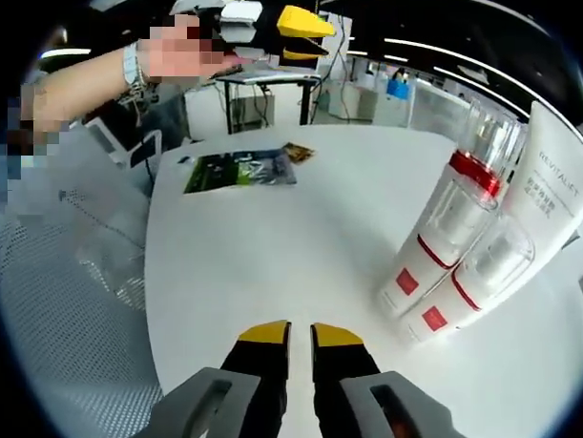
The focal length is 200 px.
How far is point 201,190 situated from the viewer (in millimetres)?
252

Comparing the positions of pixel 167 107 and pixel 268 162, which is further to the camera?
pixel 167 107

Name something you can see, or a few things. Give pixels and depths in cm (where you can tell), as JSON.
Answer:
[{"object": "dark leaflet", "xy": [239, 170], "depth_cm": 28.8}, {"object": "white bench", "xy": [268, 249], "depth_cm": 18.8}, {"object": "white tube", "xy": [559, 197]}]

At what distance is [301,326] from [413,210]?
0.731 ft

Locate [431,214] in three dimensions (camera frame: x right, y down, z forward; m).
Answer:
(0.075, -0.004, 0.089)

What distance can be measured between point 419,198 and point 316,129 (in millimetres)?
305

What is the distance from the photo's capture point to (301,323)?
0.136m

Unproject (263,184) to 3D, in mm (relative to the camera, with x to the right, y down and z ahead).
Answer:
(-37, -46, 265)

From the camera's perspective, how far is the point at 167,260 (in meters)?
0.169

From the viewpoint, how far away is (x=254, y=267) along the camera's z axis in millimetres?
172

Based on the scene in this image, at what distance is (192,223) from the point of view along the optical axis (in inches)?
8.16

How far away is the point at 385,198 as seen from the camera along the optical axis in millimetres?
262

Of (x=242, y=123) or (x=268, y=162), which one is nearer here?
(x=268, y=162)

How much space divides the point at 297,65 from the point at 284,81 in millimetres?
141

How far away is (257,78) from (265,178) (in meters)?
0.381

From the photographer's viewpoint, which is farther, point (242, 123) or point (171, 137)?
point (242, 123)

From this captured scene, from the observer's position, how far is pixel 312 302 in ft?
0.491

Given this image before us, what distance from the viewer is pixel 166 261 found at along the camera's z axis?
16.8cm
